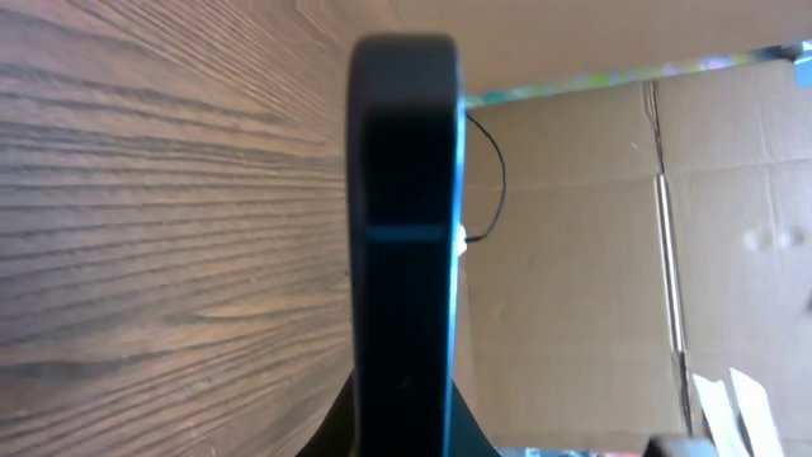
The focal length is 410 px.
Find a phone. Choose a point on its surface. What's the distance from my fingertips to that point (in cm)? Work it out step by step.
Where the fingertips would meet: at (402, 375), depth ≈ 9.5 cm
Phone: at (405, 217), depth ≈ 5.1 cm
Ahead = object depth - fingertip depth = 5.1 - 9.5 = -4.4 cm
Right of the fingertips ≈ 0.1 cm
Down from the fingertips ≈ -3.5 cm
Distance = √(ahead² + right² + down²) = √((-4.4)² + 0.1² + (-3.5)²) = 5.6 cm
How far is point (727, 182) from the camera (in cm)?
84.0
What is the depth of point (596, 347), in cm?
91.1
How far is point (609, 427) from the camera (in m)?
0.902
